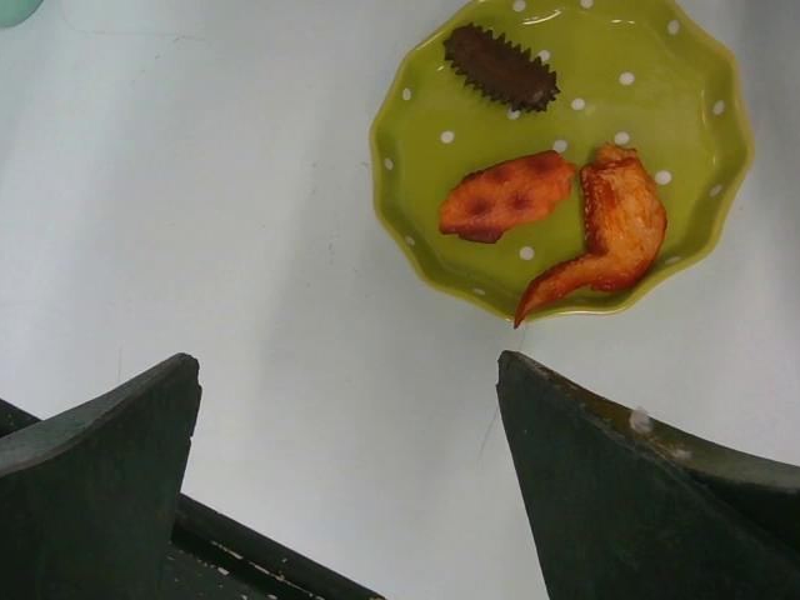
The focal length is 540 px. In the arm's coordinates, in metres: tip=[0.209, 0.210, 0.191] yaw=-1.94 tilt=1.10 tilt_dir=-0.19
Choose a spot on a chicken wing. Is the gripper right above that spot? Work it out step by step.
Chicken wing: pixel (615, 225)
Where the gripper would land: (452, 382)
Error right in the picture ≈ 0.089 m
Error up in the picture ≈ 0.076 m
Picture right, in the arm's axes = (cos(yaw), sin(yaw)) = (cos(-1.94), sin(-1.94)) = (-0.361, -0.933)
Picture up, in the arm's axes = (-sin(yaw), cos(yaw)) = (0.933, -0.361)
Move = error right · picture right + error up · picture up = 0.089 · (-0.361, -0.933) + 0.076 · (0.933, -0.361) = (0.039, -0.110) m
New position = tip + move = (0.209, 0.210) + (0.039, -0.110) = (0.248, 0.100) m
Length of the move = √(0.039² + (-0.110)²) = 0.117 m
Lined up (within 0.02 m)? 0.117 ≥ 0.02, so no
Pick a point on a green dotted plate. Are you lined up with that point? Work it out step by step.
Green dotted plate: pixel (690, 75)
Where the gripper would land: (452, 382)
Error right in the picture ≈ 0.133 m
Error up in the picture ≈ 0.158 m
Picture right, in the arm's axes = (cos(yaw), sin(yaw)) = (cos(-1.94), sin(-1.94)) = (-0.361, -0.933)
Picture up, in the arm's axes = (-sin(yaw), cos(yaw)) = (0.933, -0.361)
Move = error right · picture right + error up · picture up = 0.133 · (-0.361, -0.933) + 0.158 · (0.933, -0.361) = (0.099, -0.181) m
New position = tip + move = (0.209, 0.210) + (0.099, -0.181) = (0.308, 0.029) m
Length of the move = √(0.099² + (-0.181)²) = 0.206 m
Lined up (within 0.02 m)? 0.206 ≥ 0.02, so no
